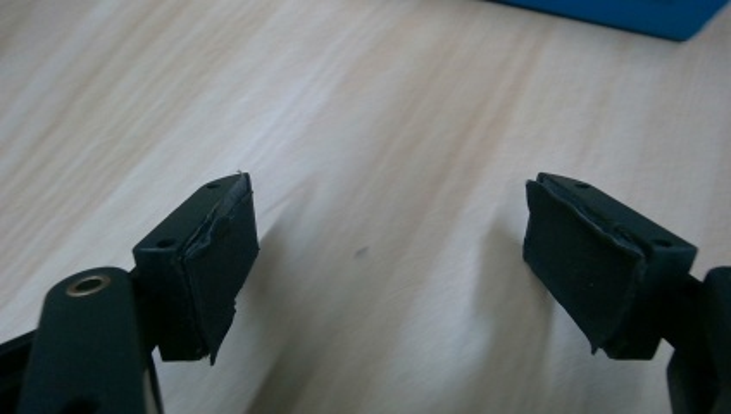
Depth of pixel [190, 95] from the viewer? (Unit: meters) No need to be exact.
~0.12 meters

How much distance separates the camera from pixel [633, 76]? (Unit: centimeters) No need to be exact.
~13 centimeters

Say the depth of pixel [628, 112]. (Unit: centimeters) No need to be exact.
~12 centimeters

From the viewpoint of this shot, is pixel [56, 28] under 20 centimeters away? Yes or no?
Yes

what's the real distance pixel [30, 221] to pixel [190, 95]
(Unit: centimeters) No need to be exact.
~6 centimeters

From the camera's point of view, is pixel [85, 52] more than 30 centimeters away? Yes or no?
No

